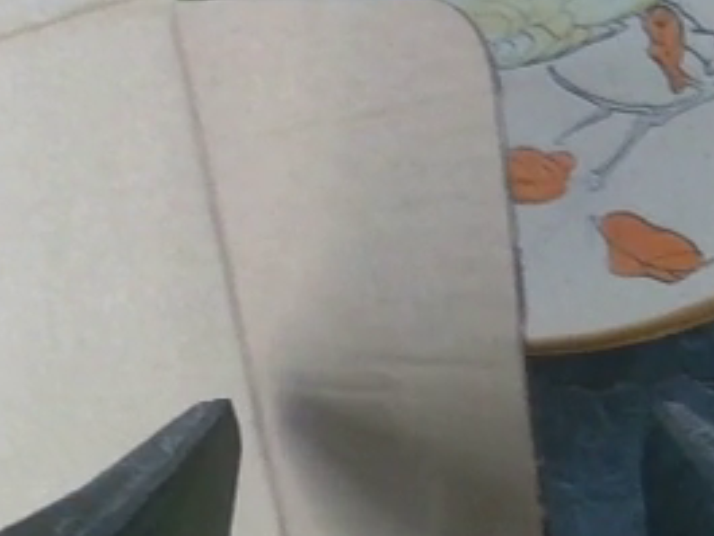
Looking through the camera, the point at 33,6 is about 163 millimeters away.
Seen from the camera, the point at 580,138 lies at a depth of 240 millimeters.
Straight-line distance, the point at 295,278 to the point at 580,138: 116 millimeters.
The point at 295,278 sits 145 millimeters from the camera.
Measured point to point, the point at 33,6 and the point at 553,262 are 122 millimeters apart.
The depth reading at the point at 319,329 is 144 millimeters.
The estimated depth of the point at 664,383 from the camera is 229 millimeters.
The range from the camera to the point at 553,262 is 233 millimeters.
